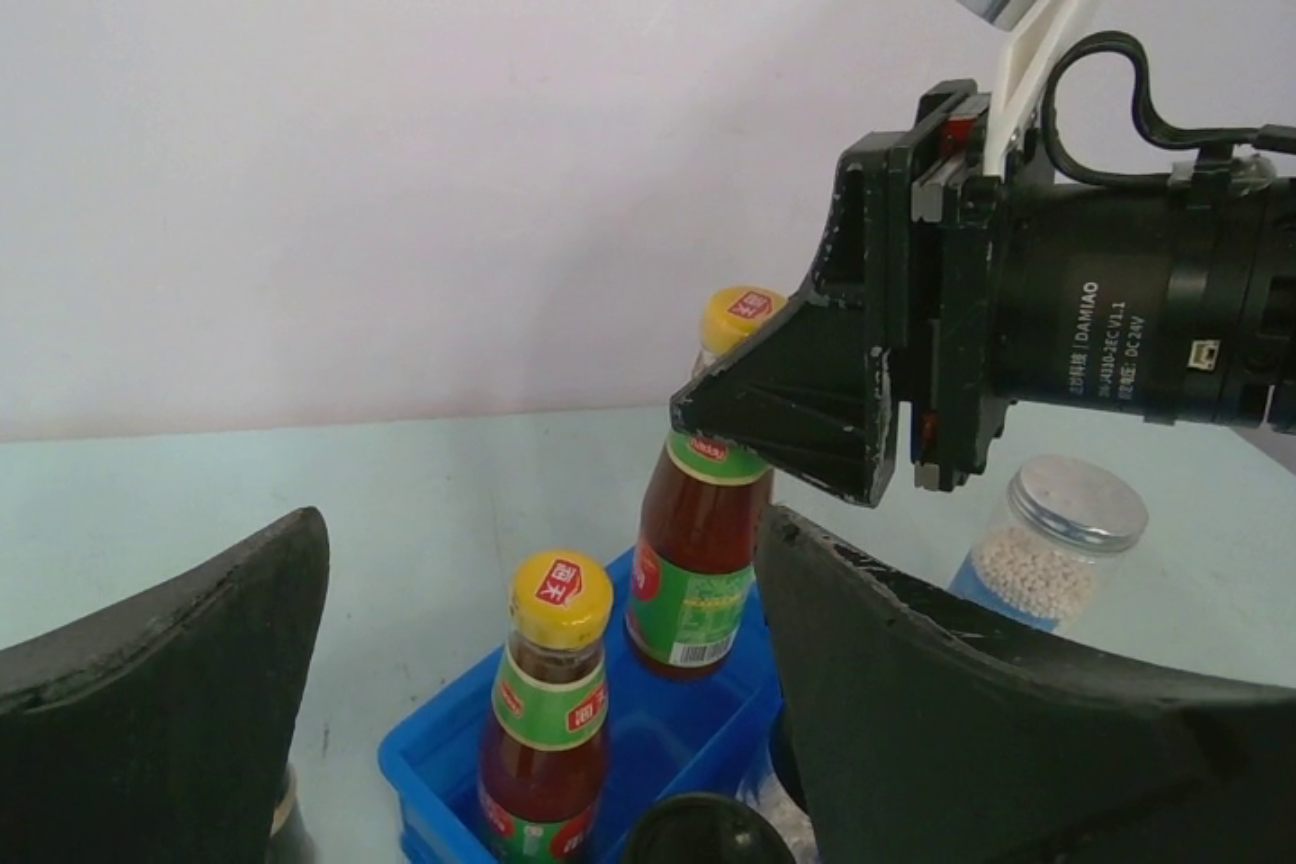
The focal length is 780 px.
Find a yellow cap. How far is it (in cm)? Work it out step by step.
Position in the image: (564, 594)
Opposite edges: (512, 600), (611, 600)
Size in the image = 611 − 512 = 99 px
Real size ≈ 3.1 cm
Distance = focal length × real size / size in the image = 780 × 3.1 / 99 = 24.4 cm
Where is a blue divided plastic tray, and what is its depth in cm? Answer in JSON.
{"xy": [686, 724], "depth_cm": 42.1}
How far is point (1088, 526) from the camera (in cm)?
35.4
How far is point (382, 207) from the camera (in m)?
0.518
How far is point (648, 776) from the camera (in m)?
0.397
